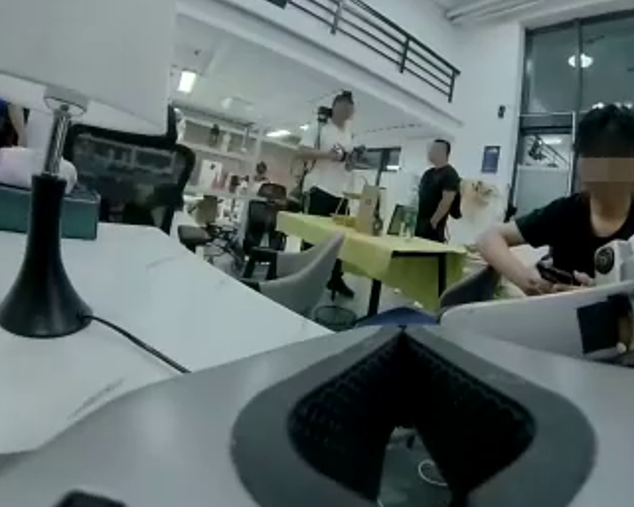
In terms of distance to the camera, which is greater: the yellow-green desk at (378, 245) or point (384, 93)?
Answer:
point (384, 93)
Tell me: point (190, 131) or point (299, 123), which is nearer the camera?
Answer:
point (190, 131)
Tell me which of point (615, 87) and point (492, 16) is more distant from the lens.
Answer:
point (492, 16)
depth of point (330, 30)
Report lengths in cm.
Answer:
317
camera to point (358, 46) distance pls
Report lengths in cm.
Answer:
337
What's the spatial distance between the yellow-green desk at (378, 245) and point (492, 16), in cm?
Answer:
510
